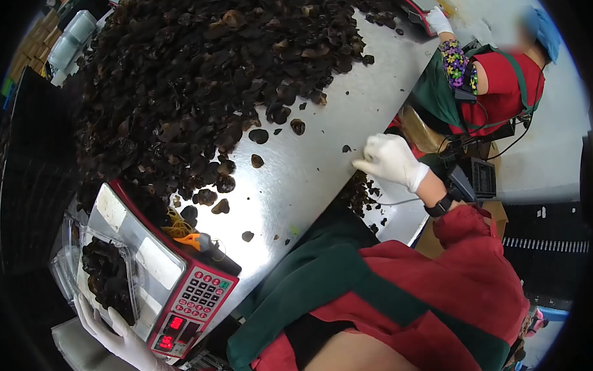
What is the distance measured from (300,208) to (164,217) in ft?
0.90

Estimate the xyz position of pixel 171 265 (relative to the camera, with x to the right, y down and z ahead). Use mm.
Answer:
(-186, 122, 240)

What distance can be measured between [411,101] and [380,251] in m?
0.71

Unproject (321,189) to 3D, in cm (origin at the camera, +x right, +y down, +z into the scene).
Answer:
(5.0, 0.7, 39.6)

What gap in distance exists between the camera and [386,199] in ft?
4.24

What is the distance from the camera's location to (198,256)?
335mm

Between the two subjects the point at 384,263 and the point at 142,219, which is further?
the point at 142,219

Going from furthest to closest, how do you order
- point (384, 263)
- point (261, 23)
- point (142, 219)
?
point (261, 23)
point (142, 219)
point (384, 263)

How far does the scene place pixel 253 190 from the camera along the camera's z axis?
0.37m

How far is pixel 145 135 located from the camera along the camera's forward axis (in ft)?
1.04

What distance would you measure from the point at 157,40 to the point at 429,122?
952 mm

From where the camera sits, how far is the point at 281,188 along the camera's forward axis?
14.96 inches

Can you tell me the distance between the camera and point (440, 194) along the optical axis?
0.29 meters

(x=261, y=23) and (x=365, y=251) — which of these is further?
(x=261, y=23)

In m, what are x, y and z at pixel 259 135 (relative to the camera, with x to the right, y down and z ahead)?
(-0.070, -0.096, 0.370)

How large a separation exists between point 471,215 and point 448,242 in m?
0.07

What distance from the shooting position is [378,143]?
34.4 centimetres

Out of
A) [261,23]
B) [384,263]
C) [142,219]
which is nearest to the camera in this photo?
[384,263]

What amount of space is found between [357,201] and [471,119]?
0.86 meters

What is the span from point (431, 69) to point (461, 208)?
24.17 inches

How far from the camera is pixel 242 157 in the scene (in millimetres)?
376

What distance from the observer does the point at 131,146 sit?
306 millimetres
